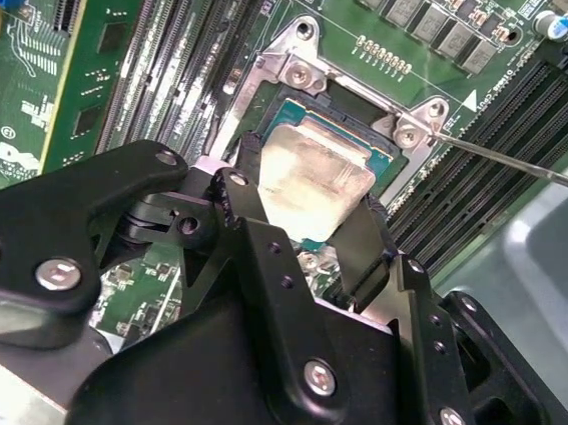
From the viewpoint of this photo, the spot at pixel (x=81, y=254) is 2.6in away.
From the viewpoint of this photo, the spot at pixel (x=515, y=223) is 6.8in away.
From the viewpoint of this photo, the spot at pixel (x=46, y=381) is 2.2in away.
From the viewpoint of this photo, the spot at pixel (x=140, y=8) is 4.8in away.
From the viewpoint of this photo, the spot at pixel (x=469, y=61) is 5.1in away.
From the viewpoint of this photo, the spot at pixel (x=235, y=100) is 5.6in away.
